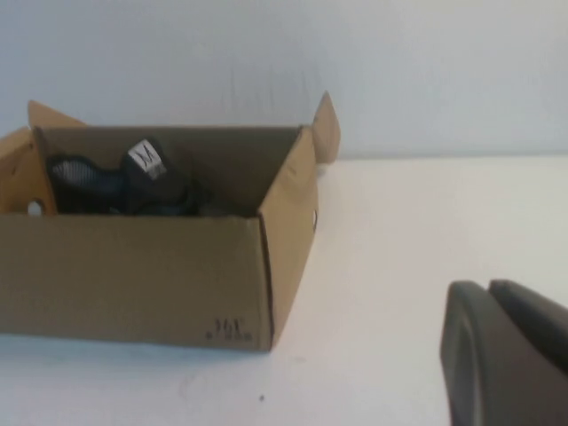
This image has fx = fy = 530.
What is the depth value of the box seen at column 134, row 276, in cm? Reply in plain English.
It's roughly 40.3 centimeters from the lens.
What is the distance between the camera and the shoe seen at column 146, row 182, in cm? Reply in plain English.
About 51.5 centimeters from the camera.
What's the depth of the spot at column 145, row 405 in this frame, in cm? Reply in plain English.
The camera is 37.1 centimeters from the spot at column 145, row 405.
the depth at the spot at column 518, row 158, in cm? Reply in plain English.
It's about 75.3 centimeters away.
